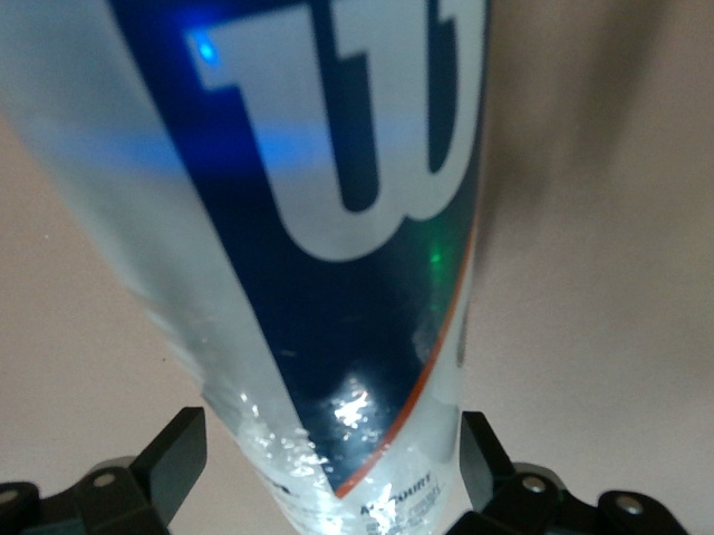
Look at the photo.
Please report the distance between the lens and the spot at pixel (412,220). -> roughly 2.5in
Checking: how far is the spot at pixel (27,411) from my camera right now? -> roughly 8.3in
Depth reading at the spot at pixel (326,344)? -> roughly 2.8in
